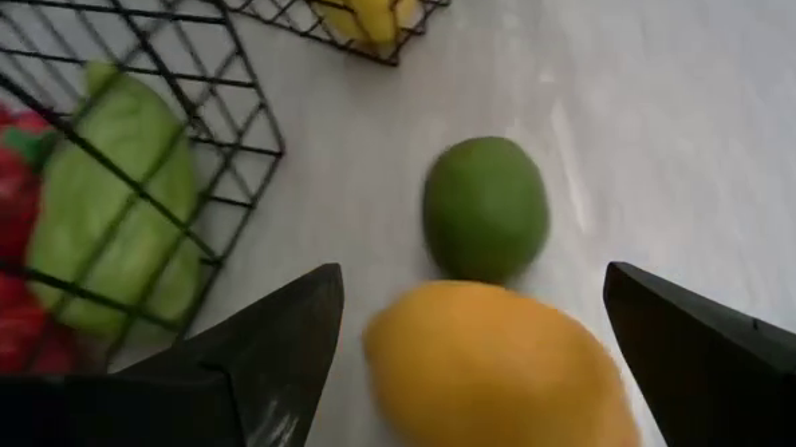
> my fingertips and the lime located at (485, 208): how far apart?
I estimate 0.032 m.
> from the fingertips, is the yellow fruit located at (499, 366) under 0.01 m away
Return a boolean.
false
